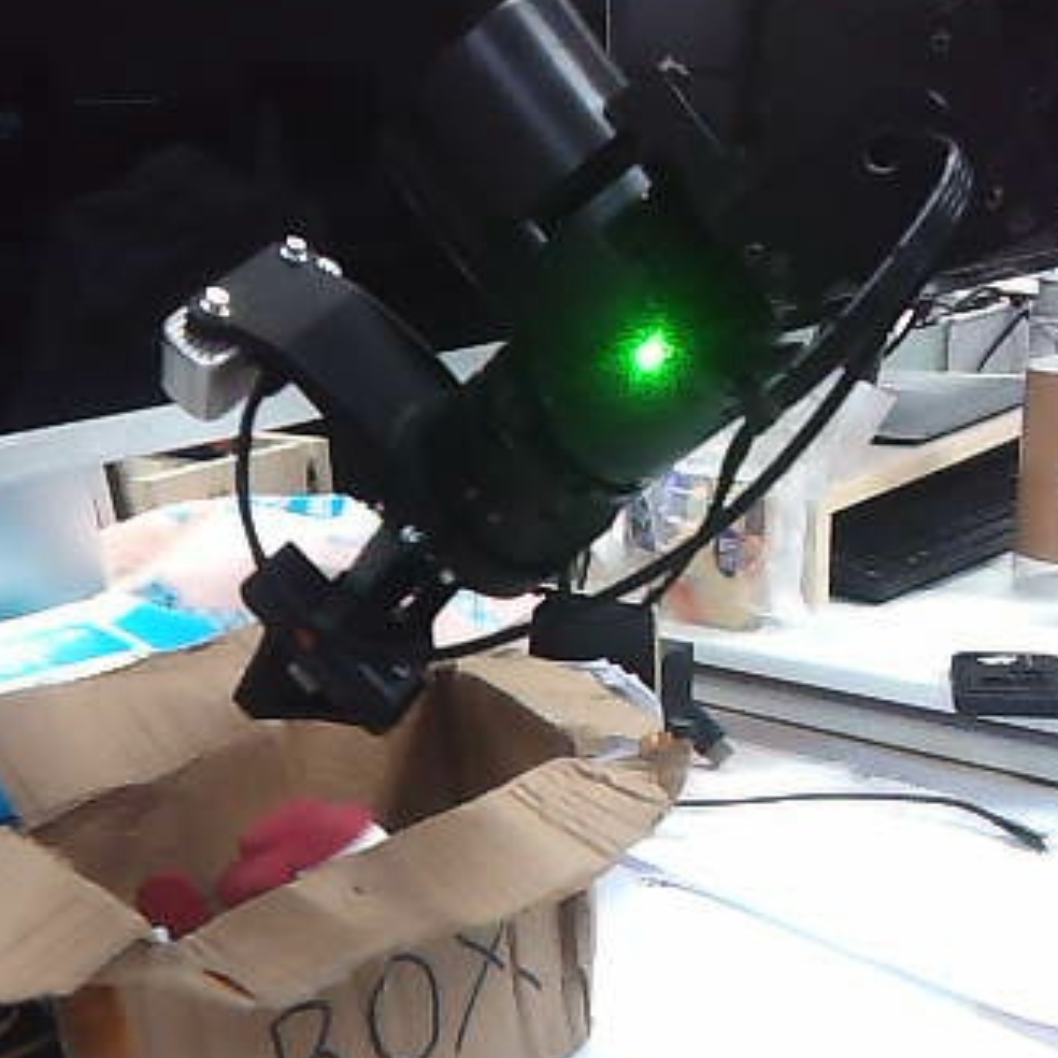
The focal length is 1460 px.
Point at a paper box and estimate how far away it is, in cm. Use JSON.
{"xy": [266, 1056], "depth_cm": 49.9}
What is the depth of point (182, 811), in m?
0.57
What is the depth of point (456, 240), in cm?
37.1
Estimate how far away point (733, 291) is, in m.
0.35
